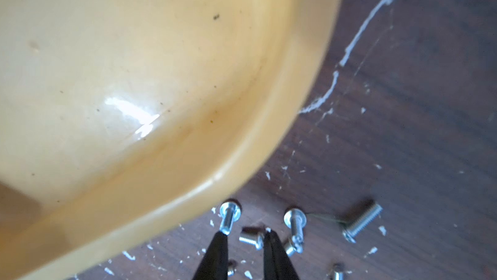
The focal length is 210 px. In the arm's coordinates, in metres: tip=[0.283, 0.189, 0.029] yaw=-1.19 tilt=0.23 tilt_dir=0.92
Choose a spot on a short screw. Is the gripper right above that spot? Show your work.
Short screw: at (294, 217)
Where the gripper would land: (247, 214)
Gap right in the image ~ 0.026 m
Gap up in the image ~ 0.003 m
Image right, in the arm's axes = (cos(yaw), sin(yaw)) = (cos(-1.19), sin(-1.19)) = (0.372, -0.928)
Image up, in the arm's axes = (-sin(yaw), cos(yaw)) = (0.928, 0.372)
Move = gap right * image right + gap up * image up = 0.026 * (0.372, -0.928) + 0.003 * (0.928, 0.372) = (0.012, -0.023) m
Goal = tip + move = (0.283, 0.189) + (0.012, -0.023) = (0.295, 0.166) m
Distance to move = sqrt(0.012**2 + (-0.023)**2) = 0.026 m
Lined up (within 0.02 m)? 0.026 >= 0.02, so no
